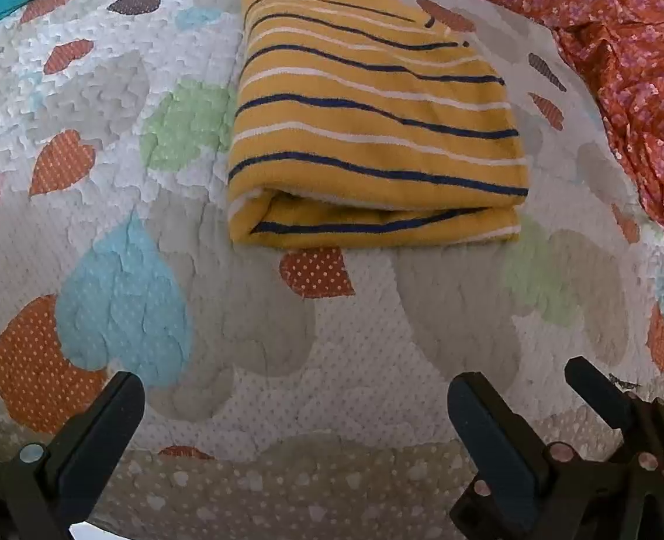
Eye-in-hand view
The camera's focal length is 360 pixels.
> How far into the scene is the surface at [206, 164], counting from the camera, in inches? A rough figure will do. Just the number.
9
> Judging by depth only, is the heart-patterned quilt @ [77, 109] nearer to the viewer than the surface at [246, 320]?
No
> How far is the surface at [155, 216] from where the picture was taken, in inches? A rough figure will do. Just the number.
8
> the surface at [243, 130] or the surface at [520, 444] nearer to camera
surface at [520, 444]
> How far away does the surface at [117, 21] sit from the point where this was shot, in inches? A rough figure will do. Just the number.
11
